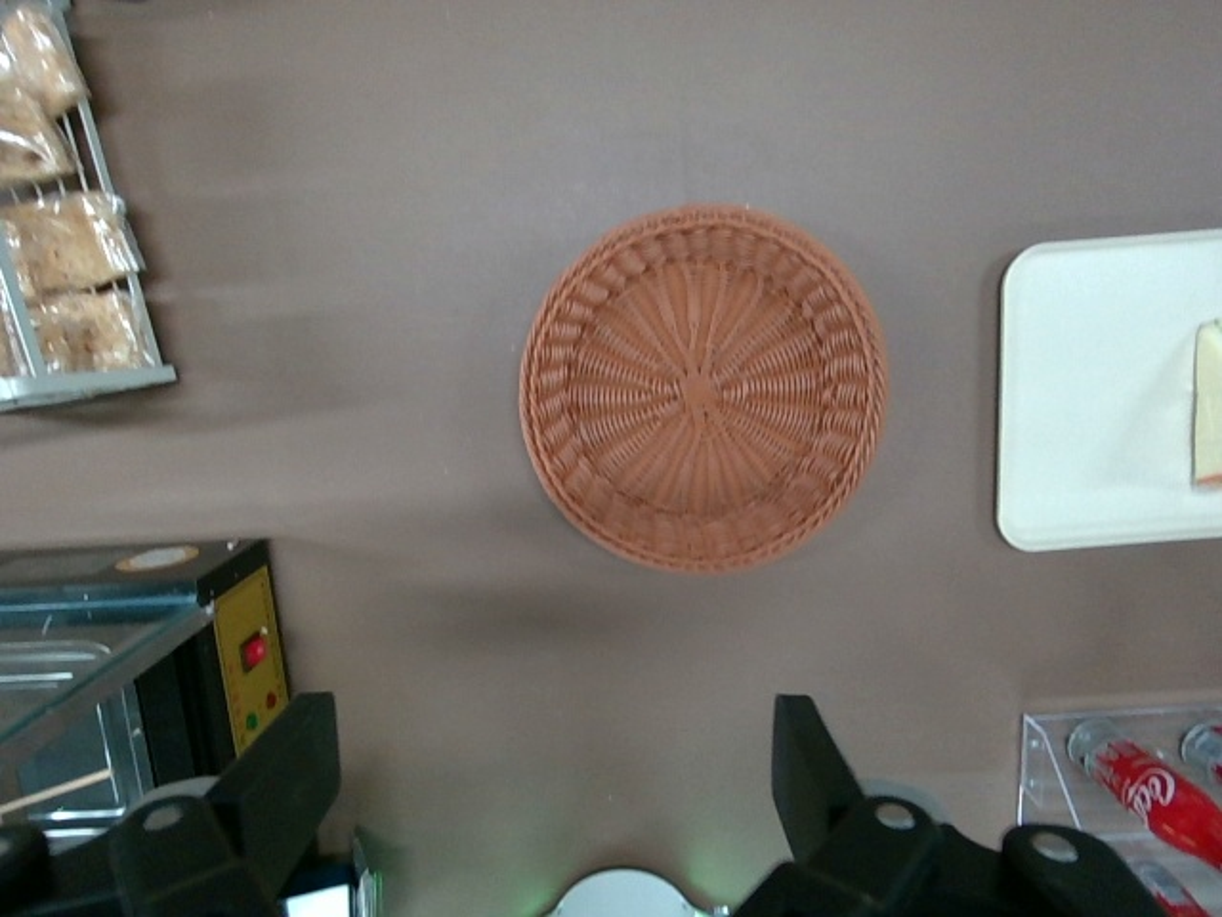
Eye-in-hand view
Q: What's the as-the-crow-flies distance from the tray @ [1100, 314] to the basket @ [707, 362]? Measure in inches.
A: 13.4
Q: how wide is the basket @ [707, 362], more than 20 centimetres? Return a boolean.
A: true
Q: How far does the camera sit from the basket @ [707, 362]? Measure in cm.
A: 62.9
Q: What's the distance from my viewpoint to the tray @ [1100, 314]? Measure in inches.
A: 24.8
